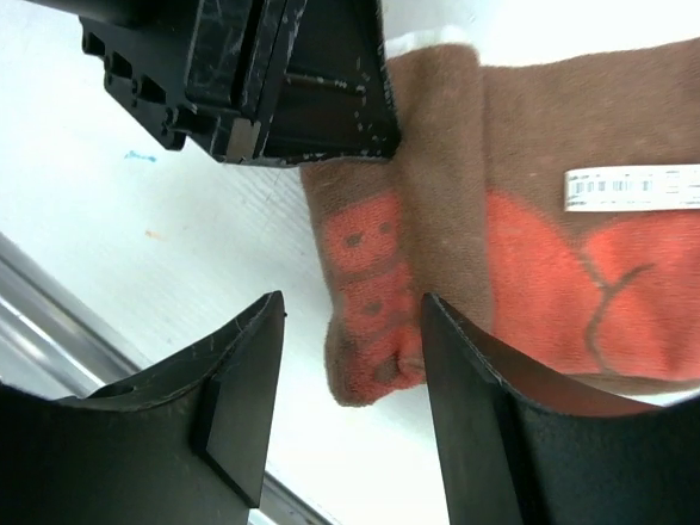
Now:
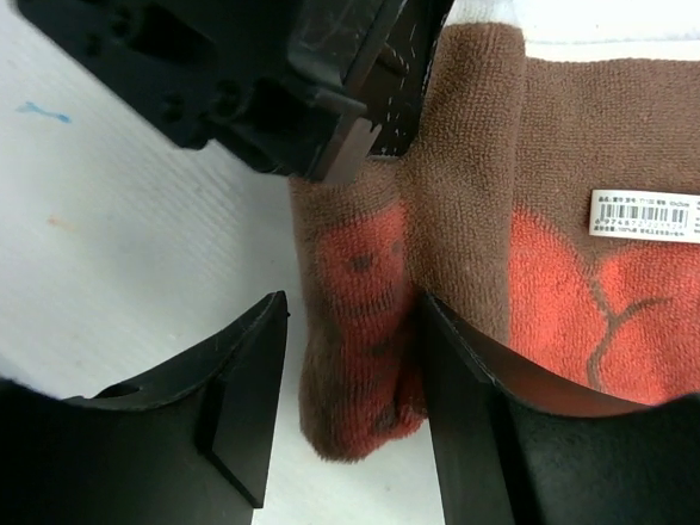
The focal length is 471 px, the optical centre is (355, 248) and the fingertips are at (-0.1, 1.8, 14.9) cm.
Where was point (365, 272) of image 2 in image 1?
[355, 247]
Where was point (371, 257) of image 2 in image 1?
[360, 235]
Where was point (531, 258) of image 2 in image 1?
[516, 235]
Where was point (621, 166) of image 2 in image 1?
[591, 147]
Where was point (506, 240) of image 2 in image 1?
[477, 217]
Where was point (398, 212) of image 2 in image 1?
[389, 202]
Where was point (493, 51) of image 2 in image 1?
[445, 66]
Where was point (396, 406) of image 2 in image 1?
[396, 360]
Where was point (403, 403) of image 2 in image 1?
[401, 358]
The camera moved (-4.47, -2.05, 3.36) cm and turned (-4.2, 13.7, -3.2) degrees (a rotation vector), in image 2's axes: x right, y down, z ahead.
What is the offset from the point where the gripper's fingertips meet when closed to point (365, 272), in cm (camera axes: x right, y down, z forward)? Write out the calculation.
Match in image 1: (355, 247)
Lens distortion: small
Without the rotation = (355, 247) rotated by (4.2, -13.7, 3.2) degrees = (241, 208)
Disparity in x = 241 - 365 = -124 px
Pixels from centre = 241 - 355 = -114 px
Depth = (focal length * move right - pixels from centre * move ahead) / disparity = (471 * (-4.47) - (-114) * 3.36) / (-124) = (-2105.37 - (-383.04)) / (-124) = -1722.33 / (-124) = 13.9 cm
Right of the camera = (x - centre x) * depth / focal length = (365 - 355) * 13.9 / 471 = 0.3 cm
Down from the camera = (y - centre y) * depth / focal length = (272 - 248) * 13.9 / 471 = 0.7 cm
From the fingertips = (right, down, depth) - fingertips = (0.3, 0.7, 13.9) - (-0.1, 1.8, 14.9) = (0.4, -1.1, -1.0) cm
Between the fingers? maybe
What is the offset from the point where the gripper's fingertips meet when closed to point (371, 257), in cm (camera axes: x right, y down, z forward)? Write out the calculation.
Match in image 1: (360, 235)
Lens distortion: small
Without the rotation = (360, 235) rotated by (4.2, -13.7, 3.2) degrees = (247, 196)
Disparity in x = 247 - 371 = -124 px
Pixels from centre = 247 - 355 = -108 px
Depth = (focal length * move right - pixels from centre * move ahead) / disparity = (471 * (-4.47) - (-108) * 3.36) / (-124) = (-2105.37 - (-362.88)) / (-124) = -1742.49 / (-124) = 14.1 cm
Right of the camera = (x - centre x) * depth / focal length = (371 - 355) * 14.1 / 471 = 0.5 cm
Down from the camera = (y - centre y) * depth / focal length = (257 - 248) * 14.1 / 471 = 0.3 cm
From the fingertips = (right, down, depth) - fingertips = (0.5, 0.3, 14.1) - (-0.1, 1.8, 14.9) = (0.6, -1.5, -0.8) cm
Between the fingers? maybe
